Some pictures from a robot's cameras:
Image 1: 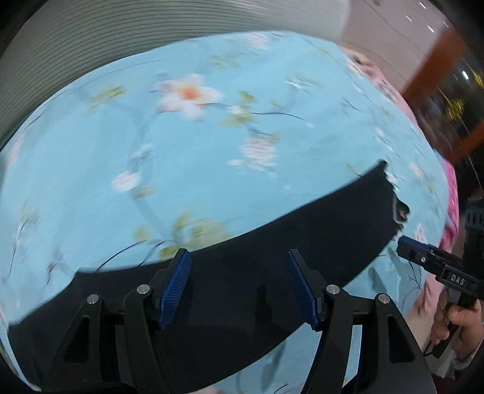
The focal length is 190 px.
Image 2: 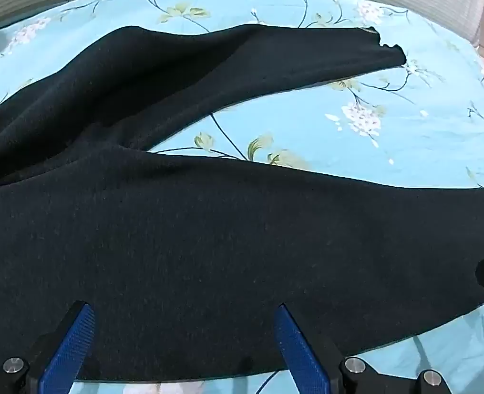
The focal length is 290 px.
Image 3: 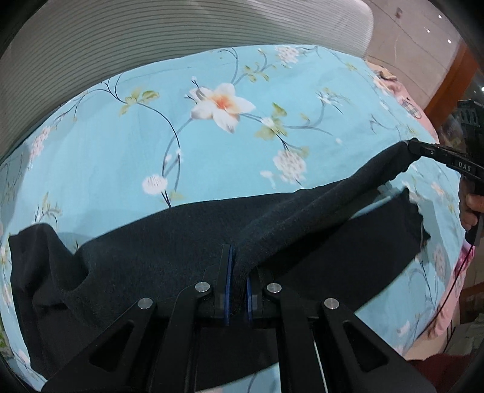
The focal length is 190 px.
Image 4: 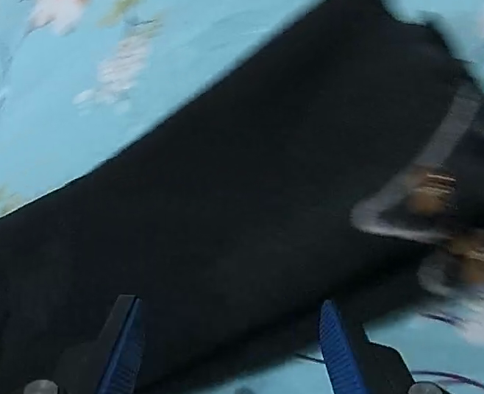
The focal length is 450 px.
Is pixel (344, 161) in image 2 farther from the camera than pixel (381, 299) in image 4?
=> yep
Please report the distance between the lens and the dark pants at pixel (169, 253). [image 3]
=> 159 mm
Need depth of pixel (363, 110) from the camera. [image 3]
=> 311 mm
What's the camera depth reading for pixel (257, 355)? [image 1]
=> 149 mm
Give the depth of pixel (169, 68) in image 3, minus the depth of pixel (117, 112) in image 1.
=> 48 mm
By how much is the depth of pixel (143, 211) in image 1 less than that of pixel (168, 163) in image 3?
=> 34 mm
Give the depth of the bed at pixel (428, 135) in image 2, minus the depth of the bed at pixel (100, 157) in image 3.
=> 91 mm
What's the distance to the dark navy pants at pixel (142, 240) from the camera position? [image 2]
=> 180 mm
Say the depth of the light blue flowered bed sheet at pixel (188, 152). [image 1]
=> 230 mm
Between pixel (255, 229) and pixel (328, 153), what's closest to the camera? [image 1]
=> pixel (255, 229)
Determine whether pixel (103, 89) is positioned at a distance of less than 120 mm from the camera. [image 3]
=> nope
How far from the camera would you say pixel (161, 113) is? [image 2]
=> 255 mm
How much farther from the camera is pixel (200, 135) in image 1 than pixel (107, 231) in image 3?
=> 62 mm
